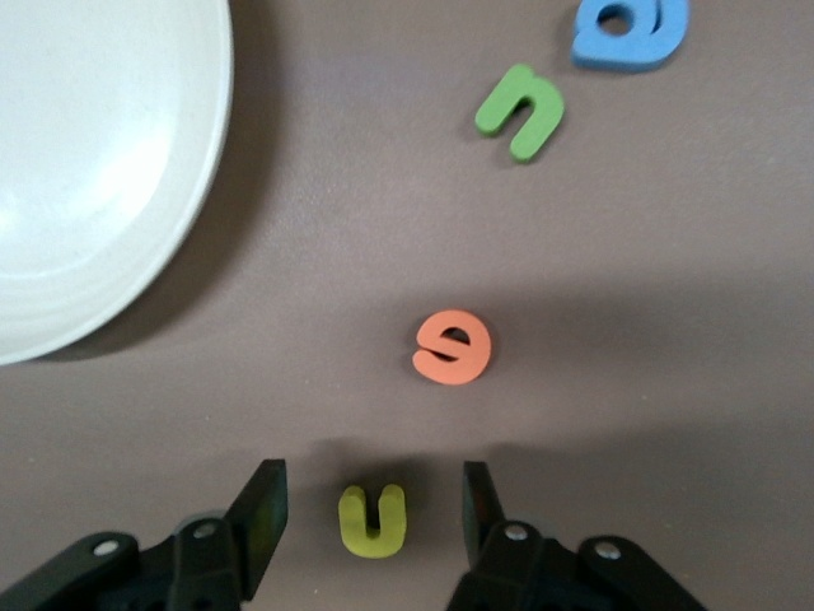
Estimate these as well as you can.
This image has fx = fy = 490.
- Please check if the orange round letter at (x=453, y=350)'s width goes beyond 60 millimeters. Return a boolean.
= false
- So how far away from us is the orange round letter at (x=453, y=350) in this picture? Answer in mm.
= 167
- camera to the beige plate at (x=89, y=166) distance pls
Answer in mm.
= 178
